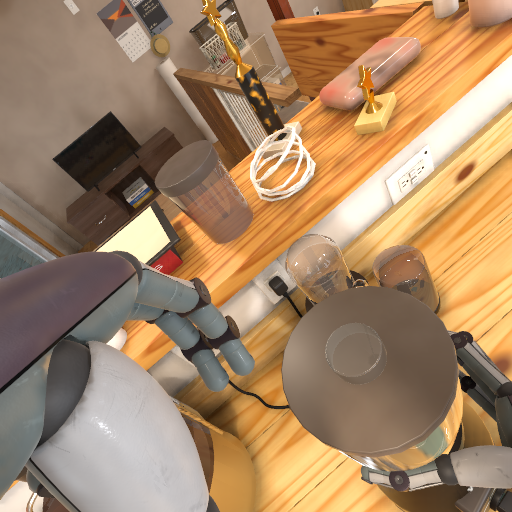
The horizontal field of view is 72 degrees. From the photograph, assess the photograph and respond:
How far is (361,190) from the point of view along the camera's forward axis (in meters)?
0.677

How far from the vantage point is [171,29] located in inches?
137.90

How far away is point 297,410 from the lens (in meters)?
0.298

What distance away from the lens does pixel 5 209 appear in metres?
3.326

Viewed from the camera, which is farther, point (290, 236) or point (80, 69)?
point (80, 69)

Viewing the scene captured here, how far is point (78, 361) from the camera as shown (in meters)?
0.075

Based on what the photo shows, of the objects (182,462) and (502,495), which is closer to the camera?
(182,462)

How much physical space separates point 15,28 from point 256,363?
12.315ft

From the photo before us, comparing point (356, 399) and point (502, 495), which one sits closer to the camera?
point (356, 399)

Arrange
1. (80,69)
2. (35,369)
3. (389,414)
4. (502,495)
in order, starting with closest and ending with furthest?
(35,369) < (389,414) < (502,495) < (80,69)

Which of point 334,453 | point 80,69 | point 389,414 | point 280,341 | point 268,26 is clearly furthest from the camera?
point 268,26

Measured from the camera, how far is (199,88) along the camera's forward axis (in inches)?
108.48

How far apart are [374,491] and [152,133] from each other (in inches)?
156.82

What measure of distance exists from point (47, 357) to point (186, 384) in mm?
693

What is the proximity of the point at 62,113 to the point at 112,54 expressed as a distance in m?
0.751

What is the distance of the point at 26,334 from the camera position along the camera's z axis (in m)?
0.068

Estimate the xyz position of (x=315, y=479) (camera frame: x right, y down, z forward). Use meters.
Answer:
(0.099, 0.370, 0.581)

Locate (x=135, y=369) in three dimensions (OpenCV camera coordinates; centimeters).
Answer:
(-2.9, 2.7, 8.3)

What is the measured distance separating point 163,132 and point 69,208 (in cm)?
129.6

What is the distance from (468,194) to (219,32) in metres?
0.613

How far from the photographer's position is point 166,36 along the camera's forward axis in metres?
3.512

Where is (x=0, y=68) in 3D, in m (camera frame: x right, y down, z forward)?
(-2.244, -1.647, 3.079)

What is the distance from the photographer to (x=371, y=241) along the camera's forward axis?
0.726 meters
